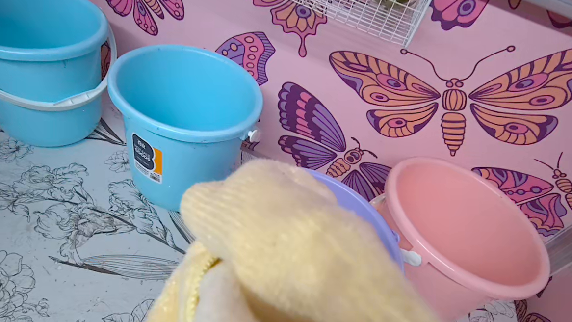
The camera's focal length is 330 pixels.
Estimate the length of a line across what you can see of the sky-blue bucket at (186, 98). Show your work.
Real size ≈ 19.8 cm
Opposite edges: (126, 138), (262, 99)
Size in the image = sqrt((262 - 126)^2 + (138 - 99)^2) = 141 px
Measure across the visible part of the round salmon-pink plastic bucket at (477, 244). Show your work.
Real size ≈ 20.6 cm
Opposite edges: (431, 158), (491, 299)
Size in the image = sqrt((491 - 431)^2 + (299 - 158)^2) = 153 px
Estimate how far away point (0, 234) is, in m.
0.47
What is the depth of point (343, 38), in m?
0.54
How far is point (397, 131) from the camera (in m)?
0.59
